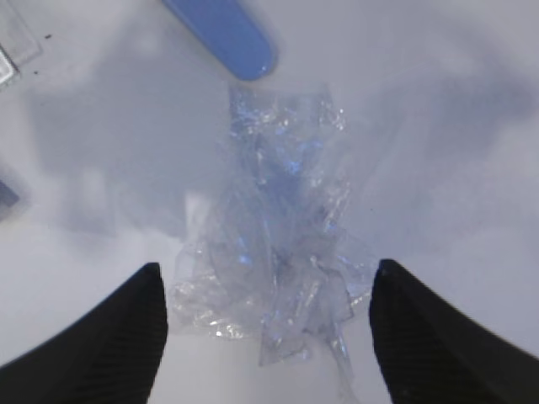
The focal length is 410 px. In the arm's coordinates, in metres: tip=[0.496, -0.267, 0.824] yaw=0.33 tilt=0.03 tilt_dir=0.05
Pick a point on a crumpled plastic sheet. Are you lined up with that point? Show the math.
Crumpled plastic sheet: at (277, 253)
Spot straight below the gripper: (262, 217)
Gap right in the picture ≈ 0.005 m
Gap up in the picture ≈ -0.016 m
Picture right, in the arm's axes = (cos(yaw), sin(yaw)) = (cos(0.33), sin(0.33)) = (0.946, 0.324)
Picture up, in the arm's axes = (-sin(yaw), cos(yaw)) = (-0.324, 0.946)
Move = gap right · picture right + gap up · picture up = 0.005 · (0.946, 0.324) + (-0.016) · (-0.324, 0.946) = (0.010, -0.014) m
New position = tip + move = (0.496, -0.267) + (0.010, -0.014) = (0.506, -0.281) m
Distance to move = √(0.010² + (-0.014)²) = 0.017 m
Lined up (within 0.02 m)? 0.017 < 0.02, so yes
